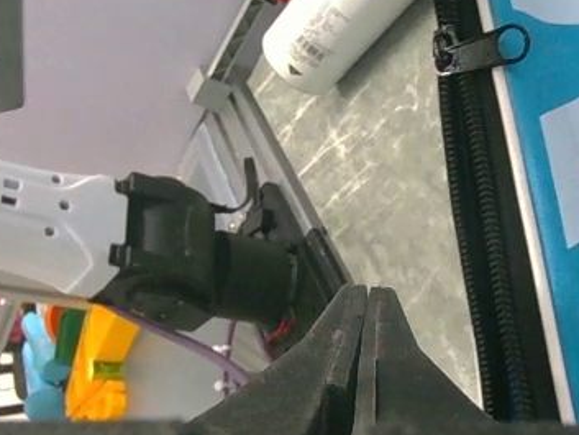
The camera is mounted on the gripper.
Need depth of the point at 533,71 from the camera.
Answer:
15.9 cm
farther from camera: the point at 379,391 or the point at 177,36?
Answer:
the point at 177,36
Distance of the point at 389,10 from the lens?
Answer:
48.2 cm
